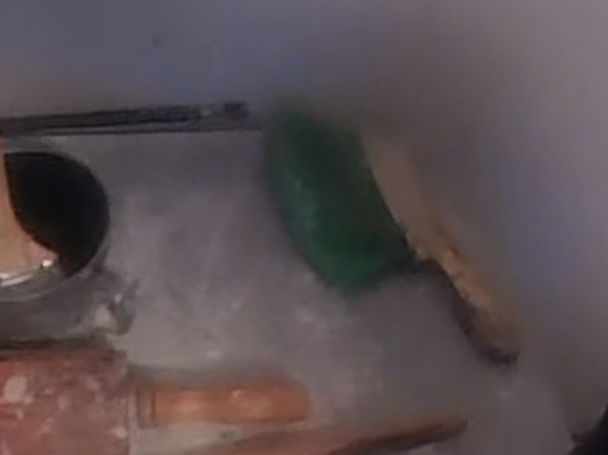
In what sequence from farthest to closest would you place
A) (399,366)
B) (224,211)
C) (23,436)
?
(224,211), (399,366), (23,436)

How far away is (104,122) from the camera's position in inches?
39.79

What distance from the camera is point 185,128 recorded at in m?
1.027

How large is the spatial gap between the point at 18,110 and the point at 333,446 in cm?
47.2

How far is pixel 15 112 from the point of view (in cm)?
101.2

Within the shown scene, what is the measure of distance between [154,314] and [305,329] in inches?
4.83

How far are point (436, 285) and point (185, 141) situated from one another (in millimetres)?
286

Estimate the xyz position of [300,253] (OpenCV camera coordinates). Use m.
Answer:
(-0.004, 0.022, 0.910)

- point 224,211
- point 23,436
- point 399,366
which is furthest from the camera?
point 224,211

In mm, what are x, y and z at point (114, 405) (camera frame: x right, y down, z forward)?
(-130, 122, 709)

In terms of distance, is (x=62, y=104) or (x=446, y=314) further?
(x=62, y=104)

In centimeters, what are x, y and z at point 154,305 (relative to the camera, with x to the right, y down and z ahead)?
(-12.3, 6.4, 85.3)

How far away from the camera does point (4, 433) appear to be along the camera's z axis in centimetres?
69.2

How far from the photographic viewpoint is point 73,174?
823 millimetres

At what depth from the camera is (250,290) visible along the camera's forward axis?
34.51 inches

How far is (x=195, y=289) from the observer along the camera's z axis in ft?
2.860

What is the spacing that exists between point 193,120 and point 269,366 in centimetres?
31.0

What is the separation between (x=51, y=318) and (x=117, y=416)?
0.356ft

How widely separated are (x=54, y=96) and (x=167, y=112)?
4.49 inches

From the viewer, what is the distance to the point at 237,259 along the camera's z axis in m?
0.899

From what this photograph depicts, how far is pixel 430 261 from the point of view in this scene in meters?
0.904

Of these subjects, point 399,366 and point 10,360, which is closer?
point 10,360

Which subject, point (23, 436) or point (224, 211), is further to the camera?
point (224, 211)
